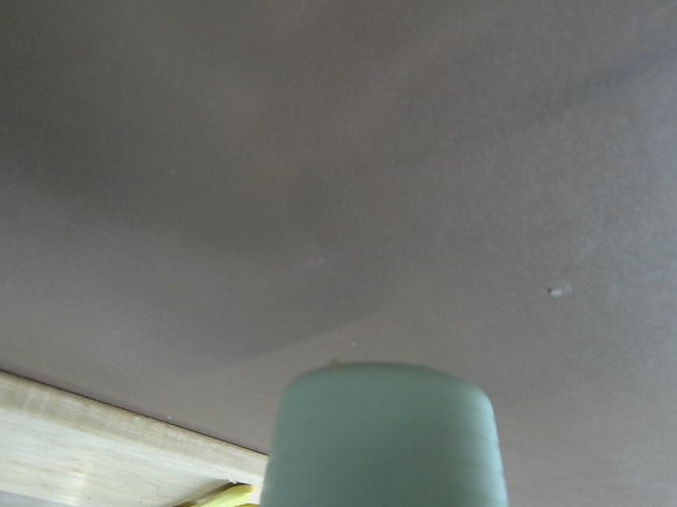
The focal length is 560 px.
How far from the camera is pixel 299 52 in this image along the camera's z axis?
5.07 inches

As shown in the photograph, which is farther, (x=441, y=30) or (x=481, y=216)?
(x=481, y=216)

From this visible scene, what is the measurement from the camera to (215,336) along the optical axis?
0.799 ft

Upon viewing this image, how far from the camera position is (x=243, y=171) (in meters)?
0.161

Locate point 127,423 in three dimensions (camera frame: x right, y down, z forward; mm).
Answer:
(-123, 99, 321)

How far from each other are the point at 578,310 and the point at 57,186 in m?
0.187

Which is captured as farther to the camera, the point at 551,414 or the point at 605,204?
the point at 551,414

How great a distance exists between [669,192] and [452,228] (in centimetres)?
6.1

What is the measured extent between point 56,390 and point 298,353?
144mm

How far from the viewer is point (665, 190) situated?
0.160 meters

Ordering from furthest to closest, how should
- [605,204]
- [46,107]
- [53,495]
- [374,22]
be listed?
[53,495] > [605,204] > [46,107] > [374,22]

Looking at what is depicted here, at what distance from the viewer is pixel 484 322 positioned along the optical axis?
223 mm

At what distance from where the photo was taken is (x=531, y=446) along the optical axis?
335 millimetres

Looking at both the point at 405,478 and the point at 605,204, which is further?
the point at 605,204

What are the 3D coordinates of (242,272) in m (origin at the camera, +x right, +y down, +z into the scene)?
(-0.035, 0.007, 0.203)

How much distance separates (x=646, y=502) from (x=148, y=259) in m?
0.413

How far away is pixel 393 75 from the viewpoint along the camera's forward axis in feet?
0.436

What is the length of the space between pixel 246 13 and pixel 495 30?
2.15 inches

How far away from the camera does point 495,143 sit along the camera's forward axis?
0.149 metres

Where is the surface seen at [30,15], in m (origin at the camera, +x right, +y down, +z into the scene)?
(-0.070, -0.054, 0.124)

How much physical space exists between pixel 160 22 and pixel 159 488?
1.179ft

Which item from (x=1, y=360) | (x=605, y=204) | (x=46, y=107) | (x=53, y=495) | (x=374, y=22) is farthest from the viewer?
(x=53, y=495)

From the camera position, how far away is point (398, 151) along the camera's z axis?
0.152 meters
